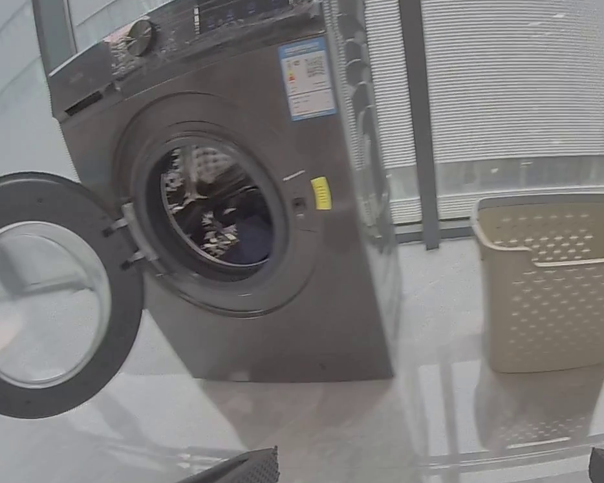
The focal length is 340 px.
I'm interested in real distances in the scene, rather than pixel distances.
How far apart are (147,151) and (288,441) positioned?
0.645 meters

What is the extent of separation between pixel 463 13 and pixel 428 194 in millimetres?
627

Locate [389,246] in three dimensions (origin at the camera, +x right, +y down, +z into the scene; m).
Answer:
(0.218, 0.011, 0.836)

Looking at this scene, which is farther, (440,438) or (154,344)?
(154,344)

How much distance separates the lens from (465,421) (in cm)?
56.9

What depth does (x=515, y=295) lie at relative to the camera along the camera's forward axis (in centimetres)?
52.4

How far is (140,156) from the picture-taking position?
0.642 m

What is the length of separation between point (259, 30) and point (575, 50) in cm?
107.7

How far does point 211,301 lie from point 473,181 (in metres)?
1.000

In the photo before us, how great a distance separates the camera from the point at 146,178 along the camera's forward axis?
0.656 meters

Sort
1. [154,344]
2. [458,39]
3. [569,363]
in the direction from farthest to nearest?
[154,344] > [458,39] > [569,363]

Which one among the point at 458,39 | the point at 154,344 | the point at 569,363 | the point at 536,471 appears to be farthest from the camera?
the point at 154,344

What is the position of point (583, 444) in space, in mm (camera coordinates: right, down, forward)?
(504, 388, 406)

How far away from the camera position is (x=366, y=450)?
60.1 centimetres

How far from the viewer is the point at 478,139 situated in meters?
1.084

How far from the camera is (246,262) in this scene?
2.536 feet

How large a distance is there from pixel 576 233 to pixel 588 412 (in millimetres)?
436

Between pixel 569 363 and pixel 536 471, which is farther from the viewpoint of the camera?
pixel 569 363

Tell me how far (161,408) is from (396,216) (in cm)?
103.0

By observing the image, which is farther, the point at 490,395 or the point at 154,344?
the point at 154,344

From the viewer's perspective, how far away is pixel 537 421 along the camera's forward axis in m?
0.495

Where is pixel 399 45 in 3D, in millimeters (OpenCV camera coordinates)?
(269, -640, 989)

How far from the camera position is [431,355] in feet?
2.500
